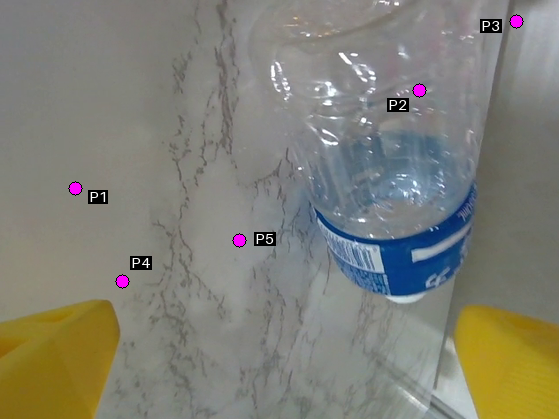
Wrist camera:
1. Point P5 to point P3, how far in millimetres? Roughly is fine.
About 273 mm apart.
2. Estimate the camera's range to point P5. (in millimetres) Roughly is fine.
144 mm or so.
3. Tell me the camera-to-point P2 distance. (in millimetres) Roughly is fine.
Approximately 196 mm.
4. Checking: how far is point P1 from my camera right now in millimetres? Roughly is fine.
Looks like 93 mm.
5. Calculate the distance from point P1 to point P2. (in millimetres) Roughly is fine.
It's about 181 mm.
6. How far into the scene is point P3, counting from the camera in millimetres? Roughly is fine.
Roughly 257 mm from the viewpoint.
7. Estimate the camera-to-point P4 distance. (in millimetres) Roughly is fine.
Depth: 114 mm.
